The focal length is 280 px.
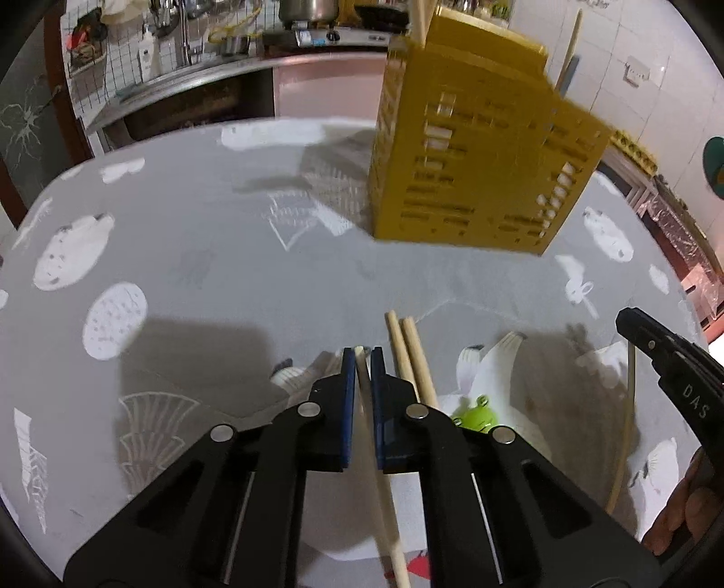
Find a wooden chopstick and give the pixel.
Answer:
[380,474]

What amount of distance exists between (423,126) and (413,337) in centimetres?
11.2

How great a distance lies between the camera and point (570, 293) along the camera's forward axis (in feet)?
0.601

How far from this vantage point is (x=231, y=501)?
44 millimetres

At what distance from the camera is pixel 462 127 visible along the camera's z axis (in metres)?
0.123

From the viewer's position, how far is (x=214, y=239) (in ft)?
0.571

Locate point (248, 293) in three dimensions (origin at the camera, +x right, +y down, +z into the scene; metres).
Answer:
(-0.066, 0.003, 0.154)

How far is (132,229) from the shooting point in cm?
17.2

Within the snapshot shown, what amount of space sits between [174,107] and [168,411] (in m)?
0.928

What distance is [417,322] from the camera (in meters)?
0.156

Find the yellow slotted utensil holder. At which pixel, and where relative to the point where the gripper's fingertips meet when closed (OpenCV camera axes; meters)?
[475, 167], offset (0.067, -0.106, 0.013)

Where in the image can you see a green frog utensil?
(475, 414)

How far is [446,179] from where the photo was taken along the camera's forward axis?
5.99 inches

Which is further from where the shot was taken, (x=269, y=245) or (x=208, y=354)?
(x=269, y=245)

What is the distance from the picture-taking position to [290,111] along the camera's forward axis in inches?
33.20

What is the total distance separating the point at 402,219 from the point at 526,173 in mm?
89

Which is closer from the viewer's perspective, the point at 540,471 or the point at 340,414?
the point at 540,471

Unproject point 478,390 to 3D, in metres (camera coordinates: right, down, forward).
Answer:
(0.063, 0.055, 0.134)

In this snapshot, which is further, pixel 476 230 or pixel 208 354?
pixel 476 230

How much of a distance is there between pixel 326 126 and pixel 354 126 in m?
0.031
